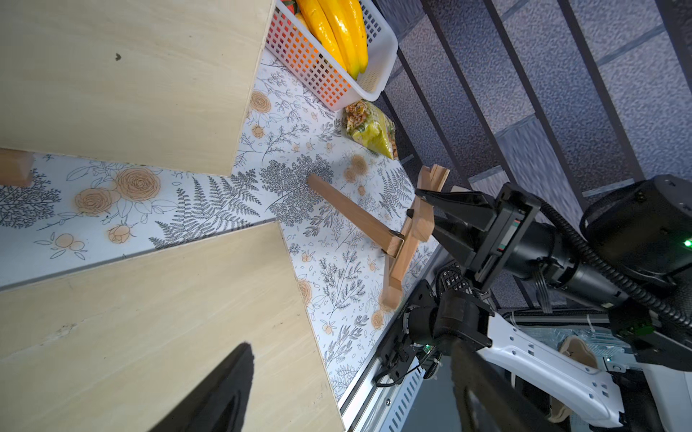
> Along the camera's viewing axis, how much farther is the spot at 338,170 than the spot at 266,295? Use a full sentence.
Relative to the camera, the spot at 338,170 is deeper than the spot at 266,295 by 15.3 centimeters.
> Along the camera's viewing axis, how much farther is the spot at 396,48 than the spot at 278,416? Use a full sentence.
Relative to the camera, the spot at 396,48 is deeper than the spot at 278,416 by 25.2 centimeters.
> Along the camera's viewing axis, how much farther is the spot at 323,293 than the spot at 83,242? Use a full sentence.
Relative to the camera, the spot at 323,293 is deeper than the spot at 83,242 by 14.8 centimeters.
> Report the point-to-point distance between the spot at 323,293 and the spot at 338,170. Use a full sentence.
The 3D distance between the spot at 323,293 and the spot at 338,170 comes to 22.2 centimeters.
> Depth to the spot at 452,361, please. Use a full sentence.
Relative to the camera, the spot at 452,361 sits at a depth of 9.0 centimeters.
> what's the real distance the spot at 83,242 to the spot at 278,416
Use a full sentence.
The actual distance between the spot at 83,242 and the spot at 278,416 is close to 28.0 centimeters.
